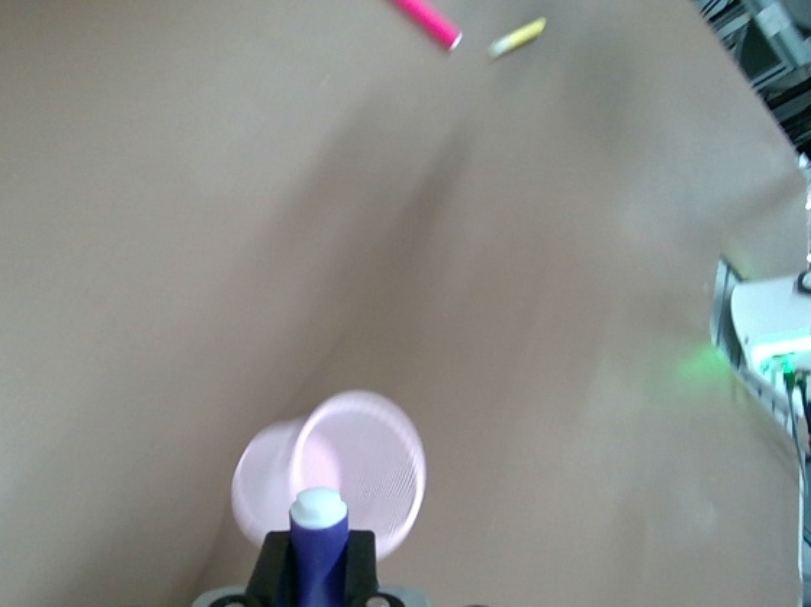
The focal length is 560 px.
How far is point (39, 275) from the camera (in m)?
0.35
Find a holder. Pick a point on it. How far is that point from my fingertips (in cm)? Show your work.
Where the fingertips would meet: pixel (317, 564), depth ≈ 16.4 cm
Holder: pixel (363, 463), depth ≈ 38.3 cm
Ahead = object depth − fingertip depth = 38.3 − 16.4 = 21.9 cm
Right of the fingertips ≈ 1.8 cm
Down from the fingertips ≈ 1.3 cm
Total distance = √(ahead² + right² + down²) = √(21.9² + 1.8² + 1.3²) = 22.0 cm
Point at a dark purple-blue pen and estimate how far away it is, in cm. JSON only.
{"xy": [317, 593], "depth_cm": 14.5}
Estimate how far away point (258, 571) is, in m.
0.14
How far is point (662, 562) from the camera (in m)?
0.61
